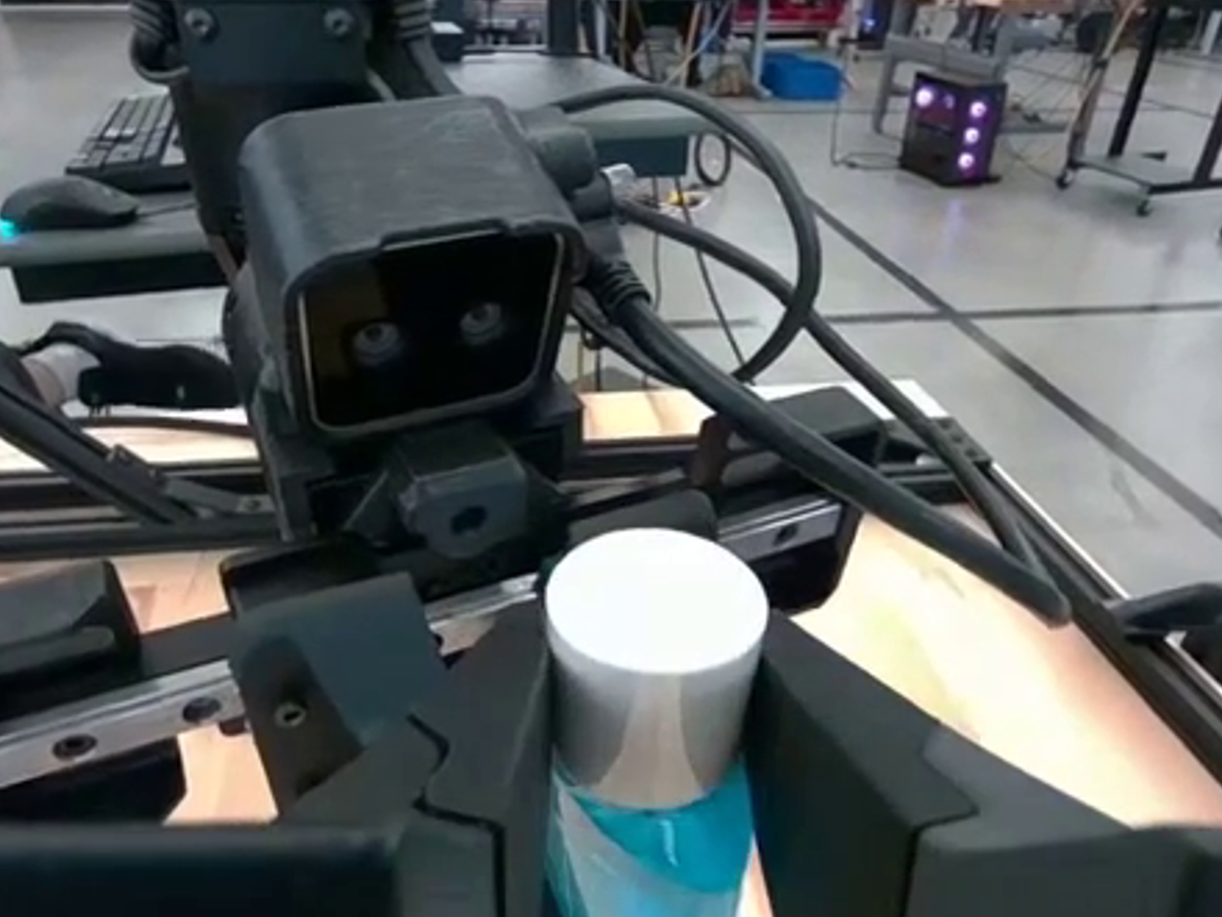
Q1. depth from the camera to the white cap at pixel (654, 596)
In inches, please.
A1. 3.7 in

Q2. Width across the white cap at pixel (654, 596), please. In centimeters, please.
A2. 1.9 cm

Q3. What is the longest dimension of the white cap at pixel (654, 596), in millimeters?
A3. 29 mm

